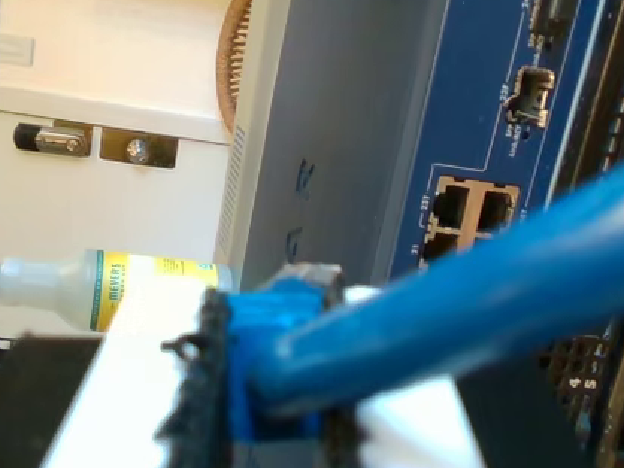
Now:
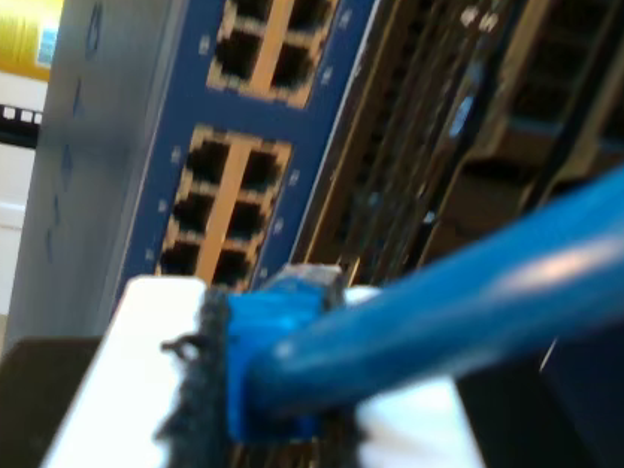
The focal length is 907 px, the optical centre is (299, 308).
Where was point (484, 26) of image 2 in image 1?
[586, 388]
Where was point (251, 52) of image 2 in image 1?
hidden
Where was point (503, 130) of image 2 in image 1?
[612, 458]
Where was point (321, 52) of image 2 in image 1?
hidden
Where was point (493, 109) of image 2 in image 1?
[601, 444]
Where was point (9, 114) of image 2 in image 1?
hidden
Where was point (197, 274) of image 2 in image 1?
out of view
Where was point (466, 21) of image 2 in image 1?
[571, 386]
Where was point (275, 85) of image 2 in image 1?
hidden
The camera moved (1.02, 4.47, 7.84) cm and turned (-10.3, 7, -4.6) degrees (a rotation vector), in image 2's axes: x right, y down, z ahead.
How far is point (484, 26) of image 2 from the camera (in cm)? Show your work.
In image 1: (586, 388)
Lens distortion: small
With the camera's turn undone = (586, 388) rotated by (10.3, -7, 4.6) degrees = (467, 242)
Shift in y = 242 - 26 = 216 px
Pixels from centre = 242 - 308 = -66 px
Depth = (focal length * move down - pixels from centre * move ahead) / shift = (907 * 4.47 - (-66) * 7.84) / 216 = (4054.29 - (-517.44)) / 216 = 4571.73 / 216 = 21.2 cm
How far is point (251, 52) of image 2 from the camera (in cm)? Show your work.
In image 1: hidden, so can't triangulate
Depth ~ 21.2 cm
